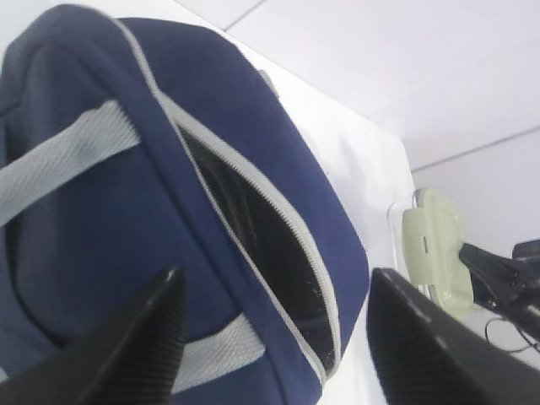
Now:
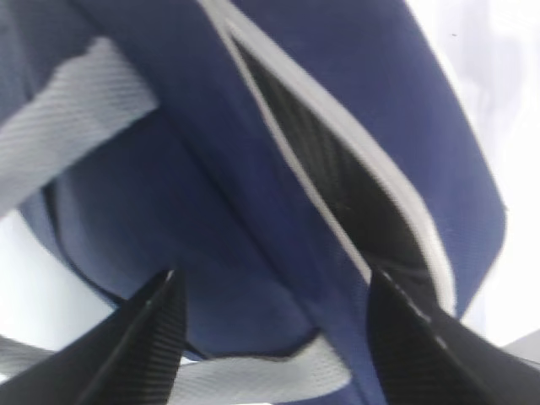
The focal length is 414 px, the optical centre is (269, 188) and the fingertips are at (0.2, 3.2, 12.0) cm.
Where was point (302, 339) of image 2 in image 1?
[227, 320]
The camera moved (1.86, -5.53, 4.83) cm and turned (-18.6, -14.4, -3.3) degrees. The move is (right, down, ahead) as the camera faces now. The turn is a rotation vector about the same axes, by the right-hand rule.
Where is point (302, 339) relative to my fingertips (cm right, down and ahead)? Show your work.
In image 1: (227, 320)
Lens distortion: small
Corrected for the turn = (227, 320) rotated by (18.6, 14.4, 3.3) degrees = (329, 182)
Disparity in y = 182 − 339 = -157 px
Pixels from centre = 182 − 188 = -6 px
Depth = (focal length × move down − pixels from centre × move ahead) / disparity = (414 × (-5.53) − (-6) × 4.83) / (-157) = (-2289.42 − (-28.98)) / (-157) = -2260.44 / (-157) = 14.4 cm
Right of the camera = (x − centre x) × depth / focal length = (302 − 269) × 14.4 / 414 = 1.1 cm
Down from the camera = (y − centre y) × depth / focal length = (339 − 188) × 14.4 / 414 = 5.3 cm
Offset = (right, down, depth) − fingertips = (1.1, 5.3, 14.4) − (0.2, 3.2, 12.0) = (0.9, 2.1, 2.4) cm
Between the fingers? no
